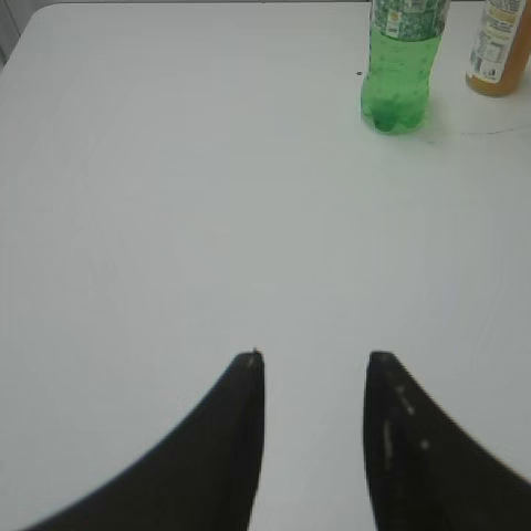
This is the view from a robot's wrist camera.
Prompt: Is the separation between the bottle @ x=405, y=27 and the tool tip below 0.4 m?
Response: yes

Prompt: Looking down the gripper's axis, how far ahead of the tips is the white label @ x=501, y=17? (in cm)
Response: 38

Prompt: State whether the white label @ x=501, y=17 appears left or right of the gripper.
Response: right

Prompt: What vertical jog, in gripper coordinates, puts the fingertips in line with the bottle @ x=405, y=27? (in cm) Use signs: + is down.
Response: -8

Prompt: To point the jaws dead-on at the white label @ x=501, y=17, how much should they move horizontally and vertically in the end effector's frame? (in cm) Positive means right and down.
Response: [15, -9]

